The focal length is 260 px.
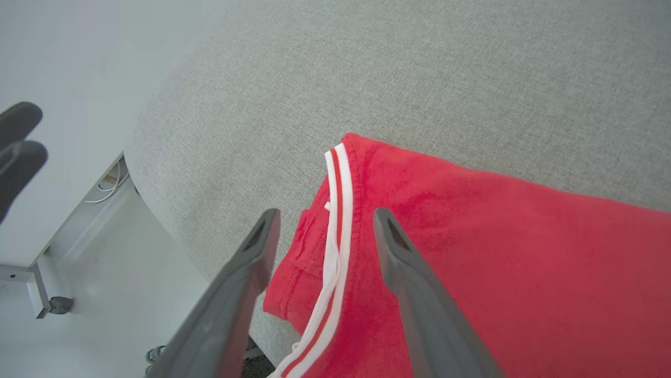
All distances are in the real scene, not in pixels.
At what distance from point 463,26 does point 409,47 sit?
0.044 metres

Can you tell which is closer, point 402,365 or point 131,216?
point 402,365

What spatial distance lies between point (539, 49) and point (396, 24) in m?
0.115

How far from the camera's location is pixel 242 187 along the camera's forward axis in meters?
0.234

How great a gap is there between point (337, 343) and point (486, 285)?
3.48 inches

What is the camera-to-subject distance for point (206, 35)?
0.362 metres

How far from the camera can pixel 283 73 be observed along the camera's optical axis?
25.6 cm

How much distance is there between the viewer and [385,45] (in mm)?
222

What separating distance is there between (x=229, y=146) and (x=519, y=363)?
0.873 feet

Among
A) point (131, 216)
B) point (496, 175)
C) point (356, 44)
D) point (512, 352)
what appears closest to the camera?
point (512, 352)

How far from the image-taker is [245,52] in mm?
298

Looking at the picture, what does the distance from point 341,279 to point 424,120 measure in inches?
4.81

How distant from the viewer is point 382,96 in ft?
0.664

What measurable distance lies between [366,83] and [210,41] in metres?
0.262

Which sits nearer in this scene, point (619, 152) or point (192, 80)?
point (619, 152)

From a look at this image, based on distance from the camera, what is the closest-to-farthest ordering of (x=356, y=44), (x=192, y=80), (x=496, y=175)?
(x=496, y=175) → (x=356, y=44) → (x=192, y=80)

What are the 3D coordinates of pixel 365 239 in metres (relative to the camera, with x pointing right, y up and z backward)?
(0.020, -0.032, -0.160)

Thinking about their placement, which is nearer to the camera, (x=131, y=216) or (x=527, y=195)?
(x=527, y=195)

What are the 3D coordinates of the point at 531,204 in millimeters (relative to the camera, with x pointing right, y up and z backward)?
(104, -9, -133)

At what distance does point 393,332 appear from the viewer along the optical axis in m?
0.142

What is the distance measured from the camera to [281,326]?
0.185 m

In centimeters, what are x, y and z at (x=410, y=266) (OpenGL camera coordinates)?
(2.3, -2.4, -7.8)

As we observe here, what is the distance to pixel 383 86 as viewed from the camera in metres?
0.206
